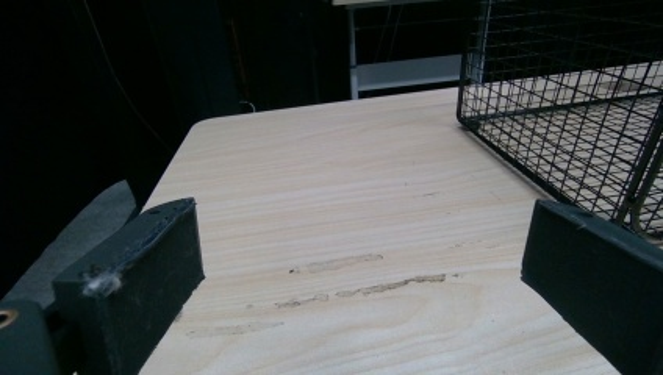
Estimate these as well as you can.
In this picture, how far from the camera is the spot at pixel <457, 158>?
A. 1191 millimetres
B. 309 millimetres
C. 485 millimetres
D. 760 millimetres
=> B
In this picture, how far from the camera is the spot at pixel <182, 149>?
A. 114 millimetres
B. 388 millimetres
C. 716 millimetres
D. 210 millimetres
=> B
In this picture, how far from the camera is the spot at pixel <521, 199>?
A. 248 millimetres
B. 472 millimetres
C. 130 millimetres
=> A
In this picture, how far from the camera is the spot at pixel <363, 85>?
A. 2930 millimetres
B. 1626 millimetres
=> B
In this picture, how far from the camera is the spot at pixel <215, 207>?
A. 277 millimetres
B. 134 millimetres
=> A
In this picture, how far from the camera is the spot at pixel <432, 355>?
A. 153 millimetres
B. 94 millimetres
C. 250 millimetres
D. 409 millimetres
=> A
